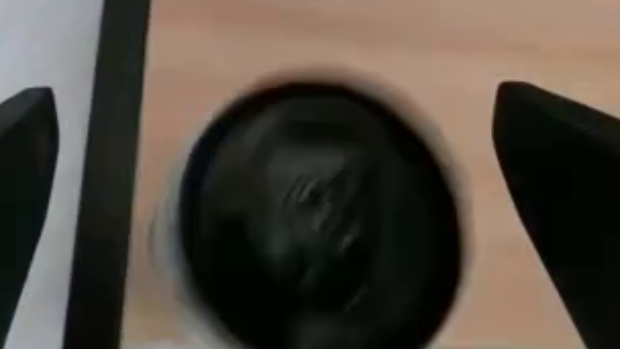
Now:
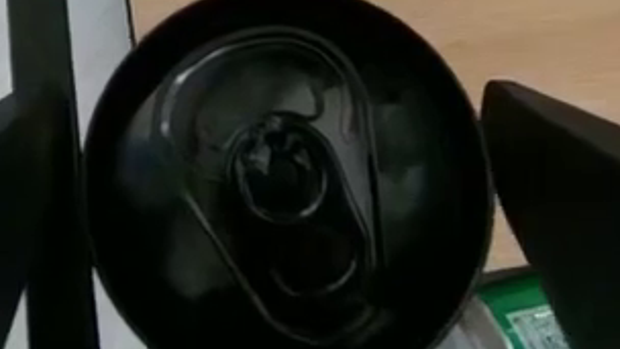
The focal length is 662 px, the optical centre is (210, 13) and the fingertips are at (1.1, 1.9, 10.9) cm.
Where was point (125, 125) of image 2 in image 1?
[217, 146]
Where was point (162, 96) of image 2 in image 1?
[248, 133]
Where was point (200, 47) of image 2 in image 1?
[279, 106]
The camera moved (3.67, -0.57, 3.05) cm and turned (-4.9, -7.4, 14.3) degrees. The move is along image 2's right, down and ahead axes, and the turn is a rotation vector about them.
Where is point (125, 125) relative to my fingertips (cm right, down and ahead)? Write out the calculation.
In image 1: (217, 146)
Lens distortion: small
Without the rotation = (217, 146) rotated by (4.9, 7.4, -14.3) degrees = (327, 73)
Parallax in x = 327 − 125 = 202 px
Pixels from centre = 327 − 210 = 117 px
Depth = (focal length × move right − pixels from centre × move ahead) ÷ parallax = (662 × 3.67 − 117 × 3.05) ÷ 202 = (2429.54 − 356.85) ÷ 202 = 2072.69 ÷ 202 = 10.3 cm
Right of the camera = (x − centre x) × depth ÷ focal length = (125 − 210) × 10.3 ÷ 662 = -1.3 cm
Down from the camera = (y − centre y) × depth ÷ focal length = (125 − 13) × 10.3 ÷ 662 = 1.7 cm
From the fingertips = (right, down, depth) − fingertips = (-1.3, 1.7, 10.3) − (1.1, 1.9, 10.9) = (-2.4, -0.2, -0.6) cm
Would closing now pinch that exact spot? maybe
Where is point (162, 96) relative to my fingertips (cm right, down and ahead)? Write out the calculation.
In image 1: (248, 133)
Lens distortion: small
Without the rotation = (248, 133) rotated by (4.9, 7.4, -14.3) degrees = (355, 54)
Parallax in x = 355 − 162 = 193 px
Pixels from centre = 355 − 210 = 145 px
Depth = (focal length × move right − pixels from centre × move ahead) ÷ parallax = (662 × 3.67 − 145 × 3.05) ÷ 193 = (2429.54 − 442.25) ÷ 193 = 1987.29 ÷ 193 = 10.3 cm
Right of the camera = (x − centre x) × depth ÷ focal length = (162 − 210) × 10.3 ÷ 662 = -0.7 cm
Down from the camera = (y − centre y) × depth ÷ focal length = (96 − 13) × 10.3 ÷ 662 = 1.3 cm
From the fingertips = (right, down, depth) − fingertips = (-0.7, 1.3, 10.3) − (1.1, 1.9, 10.9) = (-1.8, -0.6, -0.6) cm
Would closing now pinch that exact spot? yes
